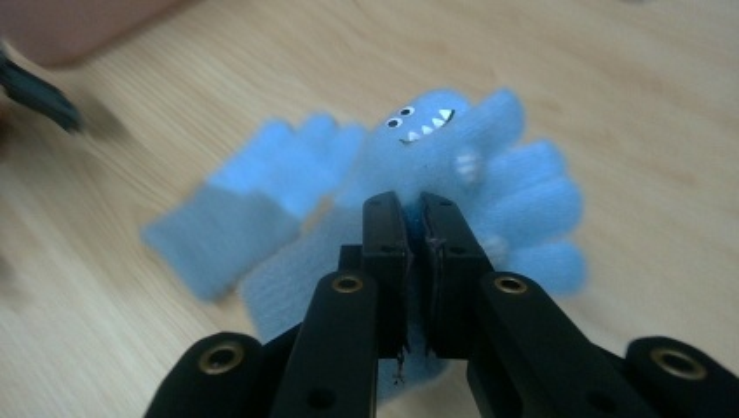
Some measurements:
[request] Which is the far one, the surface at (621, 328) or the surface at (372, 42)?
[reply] the surface at (372, 42)
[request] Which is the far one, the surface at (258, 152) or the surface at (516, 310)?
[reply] the surface at (258, 152)
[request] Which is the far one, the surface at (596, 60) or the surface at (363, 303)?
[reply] the surface at (596, 60)
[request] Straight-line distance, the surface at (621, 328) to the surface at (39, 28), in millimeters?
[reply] 380 millimetres
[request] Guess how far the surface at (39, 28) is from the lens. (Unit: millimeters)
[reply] 242 millimetres
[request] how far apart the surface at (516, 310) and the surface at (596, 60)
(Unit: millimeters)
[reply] 272 millimetres
